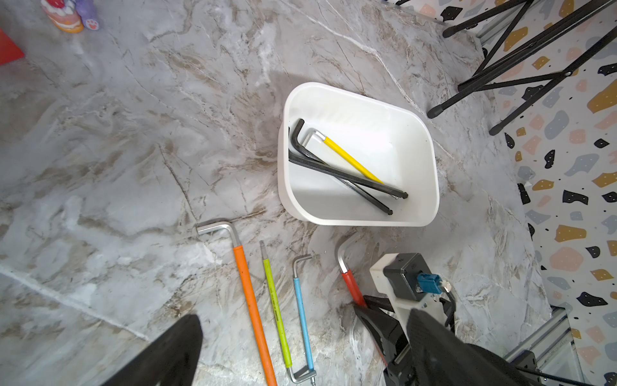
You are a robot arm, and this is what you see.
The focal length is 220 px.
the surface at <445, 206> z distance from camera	0.422 meters
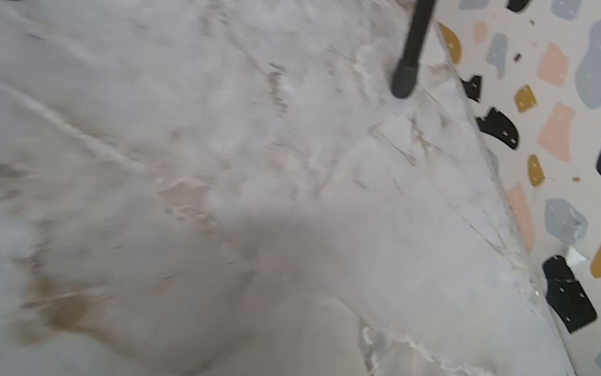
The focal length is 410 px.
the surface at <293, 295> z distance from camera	0.204 meters
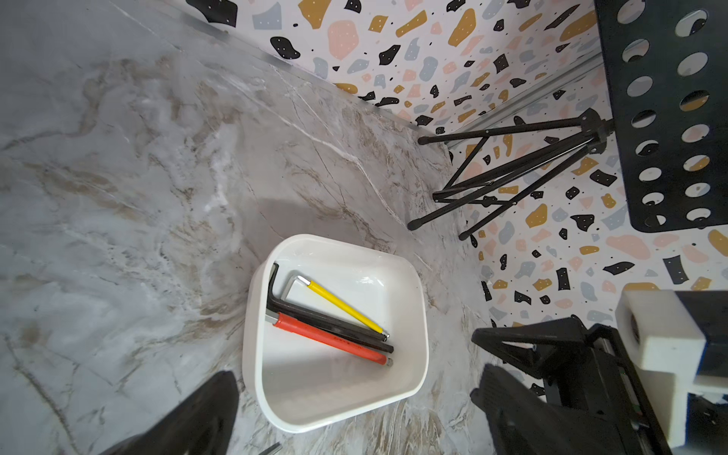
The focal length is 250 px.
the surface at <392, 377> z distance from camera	0.364 meters
